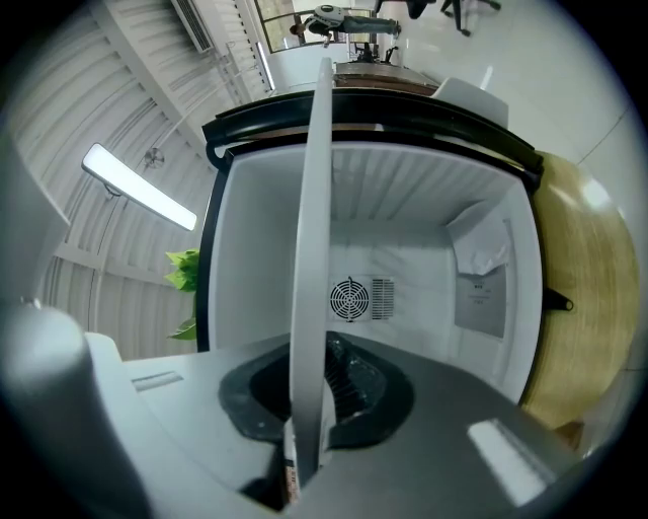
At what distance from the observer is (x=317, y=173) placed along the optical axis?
0.077 meters

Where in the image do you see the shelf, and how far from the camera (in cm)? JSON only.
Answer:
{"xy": [309, 254], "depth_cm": 7.0}

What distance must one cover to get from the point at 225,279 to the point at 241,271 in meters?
0.022

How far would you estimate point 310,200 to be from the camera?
0.074 m

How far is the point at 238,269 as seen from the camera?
16.9 cm

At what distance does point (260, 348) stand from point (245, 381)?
25 mm

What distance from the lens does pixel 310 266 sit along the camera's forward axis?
0.069m

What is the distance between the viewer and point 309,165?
3.11 inches

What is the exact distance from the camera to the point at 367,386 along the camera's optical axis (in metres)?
0.062

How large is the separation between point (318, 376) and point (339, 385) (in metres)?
0.032

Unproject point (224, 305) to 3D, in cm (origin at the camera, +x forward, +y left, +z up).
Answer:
(15.3, 10.9, -5.4)

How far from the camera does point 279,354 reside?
0.230ft

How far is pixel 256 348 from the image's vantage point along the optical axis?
7.3 centimetres

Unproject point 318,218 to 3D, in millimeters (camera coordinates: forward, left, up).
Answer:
(72, 1, 19)
